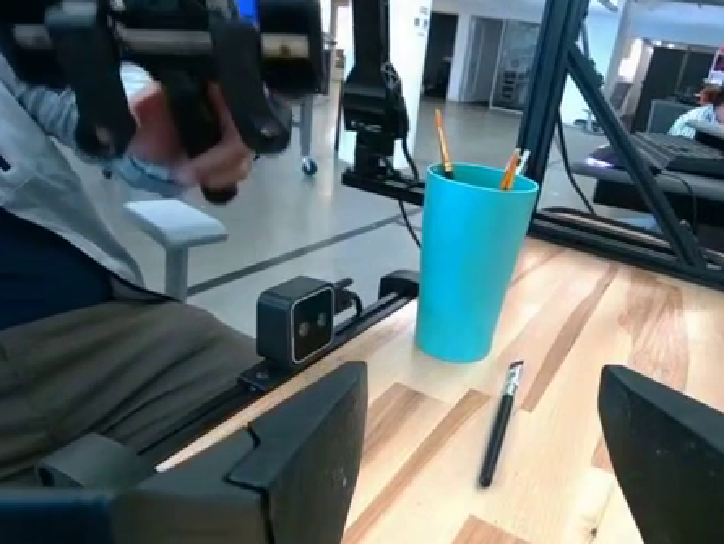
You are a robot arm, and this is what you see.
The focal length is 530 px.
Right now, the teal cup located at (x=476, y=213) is 234 mm from the gripper tips.
